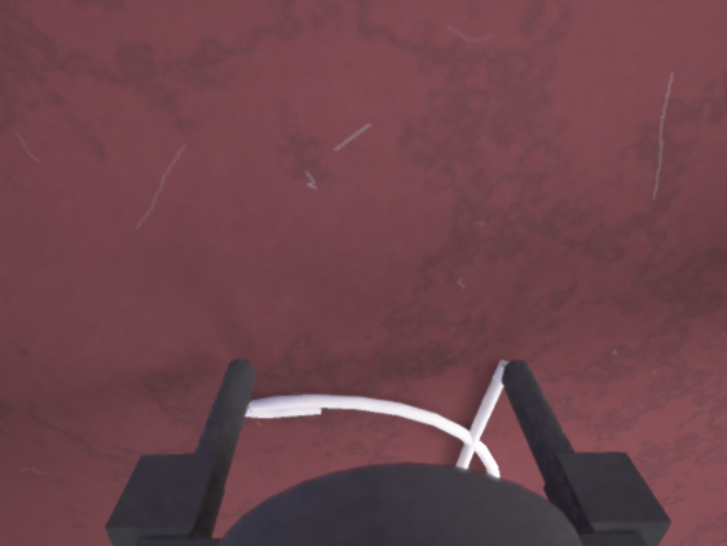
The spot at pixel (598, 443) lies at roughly 7 inches from the camera.
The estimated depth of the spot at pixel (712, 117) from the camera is 5 inches.
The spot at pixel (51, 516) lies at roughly 8 inches from the camera.
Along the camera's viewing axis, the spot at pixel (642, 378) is 7 inches out.
